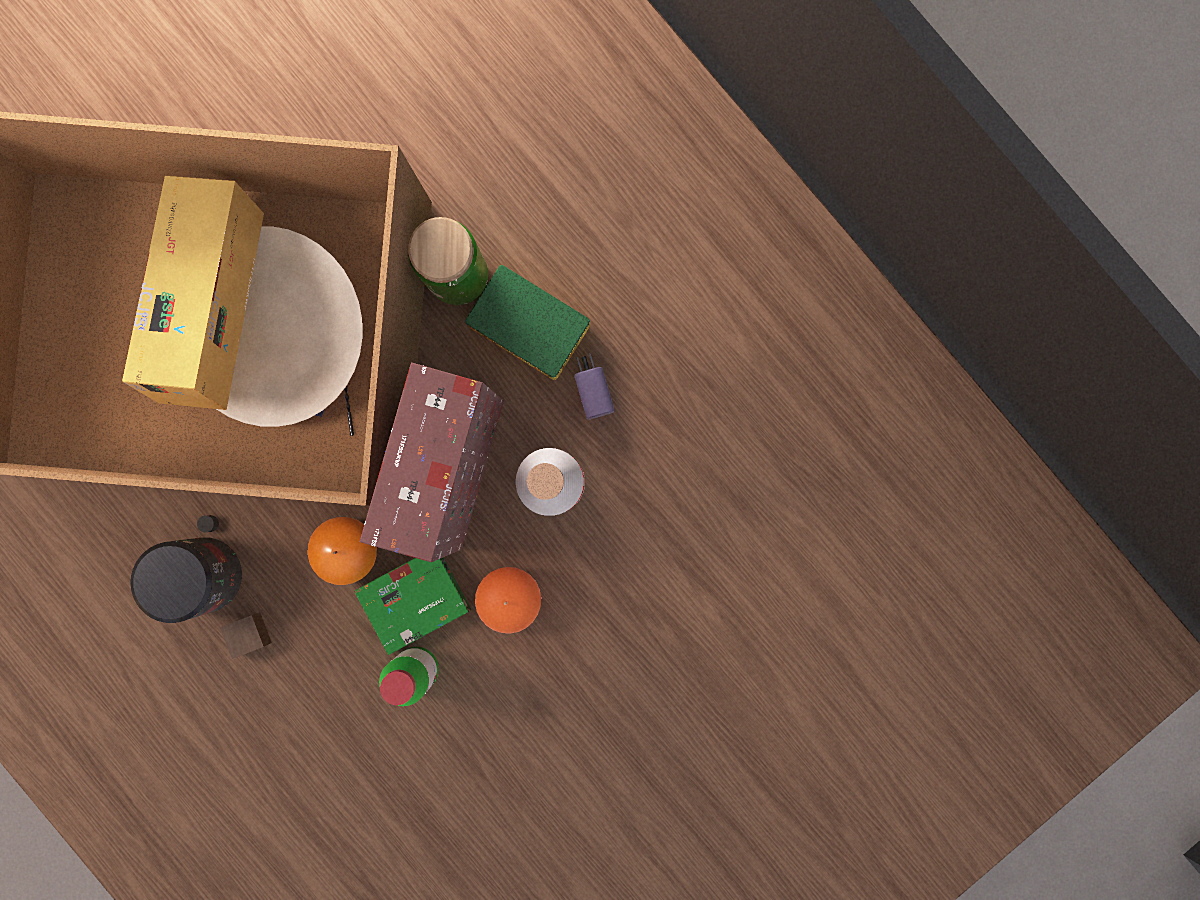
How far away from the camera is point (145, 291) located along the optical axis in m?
1.179

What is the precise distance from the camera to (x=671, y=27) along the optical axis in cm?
133.3

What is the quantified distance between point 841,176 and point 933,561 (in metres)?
0.386

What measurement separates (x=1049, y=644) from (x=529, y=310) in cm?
60.7

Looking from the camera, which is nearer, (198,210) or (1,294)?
(198,210)

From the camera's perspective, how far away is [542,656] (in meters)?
1.315

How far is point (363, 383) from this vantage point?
1.319 metres

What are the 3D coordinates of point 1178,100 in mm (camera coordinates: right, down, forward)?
(845, -511, 1949)

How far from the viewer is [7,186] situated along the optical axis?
1.268 metres

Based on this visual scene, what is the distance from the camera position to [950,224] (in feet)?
3.630

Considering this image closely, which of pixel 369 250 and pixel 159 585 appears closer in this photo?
pixel 159 585

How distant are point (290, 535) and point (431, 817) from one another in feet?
1.018

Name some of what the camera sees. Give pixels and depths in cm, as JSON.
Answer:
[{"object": "box", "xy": [194, 293], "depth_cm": 117.3}, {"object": "can", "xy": [185, 579], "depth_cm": 120.7}]

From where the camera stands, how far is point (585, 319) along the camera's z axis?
1289 millimetres

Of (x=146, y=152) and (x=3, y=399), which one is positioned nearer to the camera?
(x=146, y=152)

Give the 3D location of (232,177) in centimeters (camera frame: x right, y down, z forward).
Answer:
(-34.9, -25.9, 126.6)

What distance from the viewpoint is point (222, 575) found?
4.087 feet

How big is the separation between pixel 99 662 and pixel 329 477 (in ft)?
0.954
